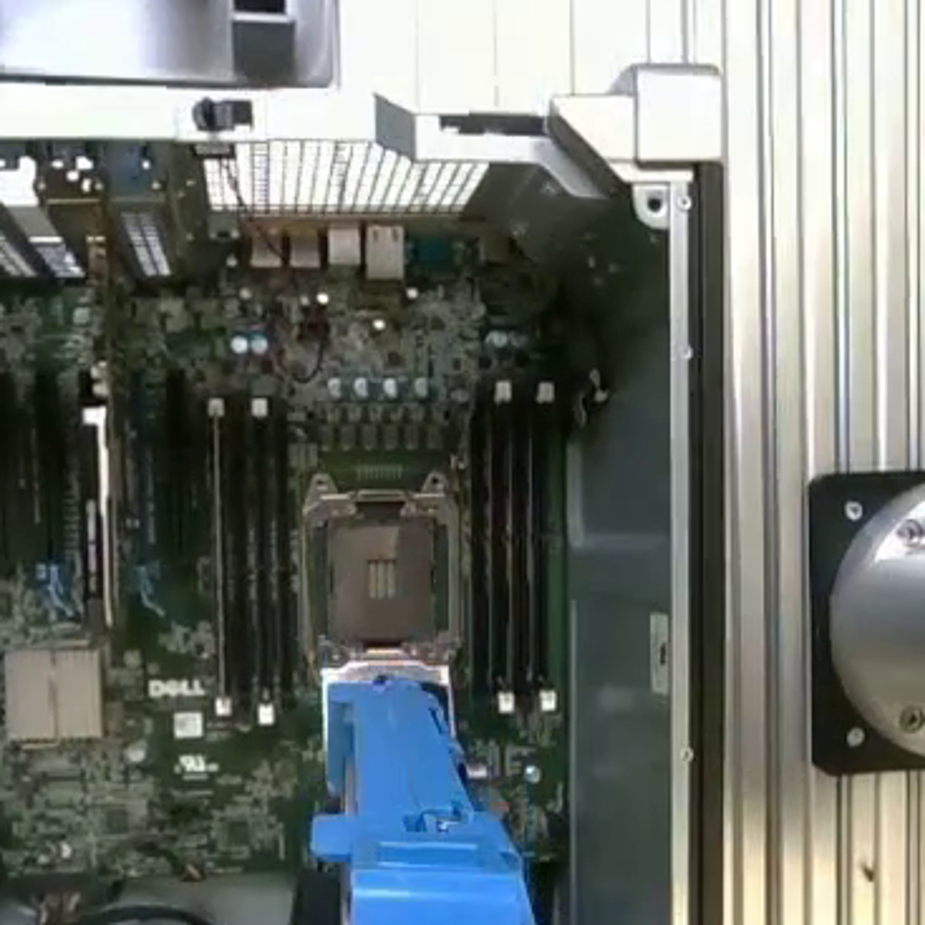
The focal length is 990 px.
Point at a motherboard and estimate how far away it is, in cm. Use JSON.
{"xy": [190, 505], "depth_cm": 47.0}
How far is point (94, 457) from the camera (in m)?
0.399
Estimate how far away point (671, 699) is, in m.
0.344
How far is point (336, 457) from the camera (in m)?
0.475
